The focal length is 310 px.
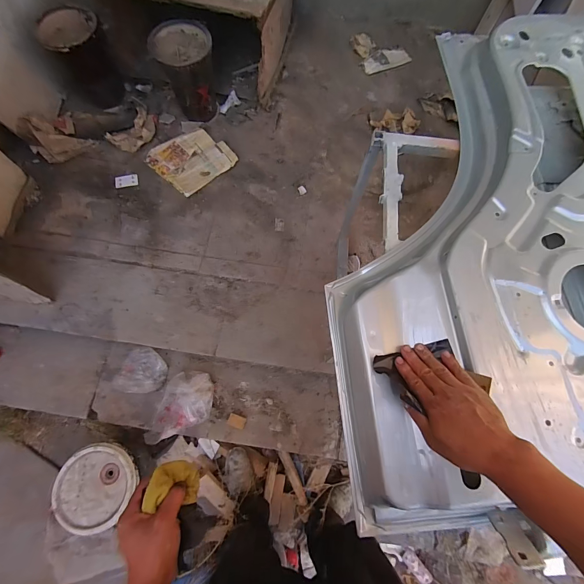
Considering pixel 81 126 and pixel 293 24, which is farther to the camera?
pixel 293 24

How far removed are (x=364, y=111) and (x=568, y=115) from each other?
0.991 meters

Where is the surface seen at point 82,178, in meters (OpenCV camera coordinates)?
(-0.950, -0.517, 1.399)

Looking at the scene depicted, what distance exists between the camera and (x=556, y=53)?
2.439ft

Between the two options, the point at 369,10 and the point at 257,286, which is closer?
the point at 257,286

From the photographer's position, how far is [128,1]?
4.579 ft

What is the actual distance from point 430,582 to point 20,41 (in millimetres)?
2798

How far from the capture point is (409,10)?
1.764 metres

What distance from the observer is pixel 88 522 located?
3.467 ft

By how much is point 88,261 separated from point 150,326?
0.381m

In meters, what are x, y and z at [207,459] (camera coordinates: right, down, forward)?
(-0.353, 0.697, 1.286)

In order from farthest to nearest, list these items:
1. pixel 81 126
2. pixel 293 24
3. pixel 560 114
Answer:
pixel 293 24
pixel 81 126
pixel 560 114

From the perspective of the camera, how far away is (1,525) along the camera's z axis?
125.1 cm

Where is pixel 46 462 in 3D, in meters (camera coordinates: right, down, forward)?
(-1.029, 0.716, 1.292)

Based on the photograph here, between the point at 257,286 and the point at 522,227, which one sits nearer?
the point at 522,227

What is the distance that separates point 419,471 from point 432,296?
0.278m

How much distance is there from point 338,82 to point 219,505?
207.5 cm

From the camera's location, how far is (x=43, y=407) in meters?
1.218

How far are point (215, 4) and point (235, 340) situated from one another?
129.9cm

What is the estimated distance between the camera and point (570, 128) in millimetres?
774

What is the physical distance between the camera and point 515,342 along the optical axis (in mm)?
501

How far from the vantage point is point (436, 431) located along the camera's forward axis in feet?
1.421

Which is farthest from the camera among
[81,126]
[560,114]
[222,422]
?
[81,126]
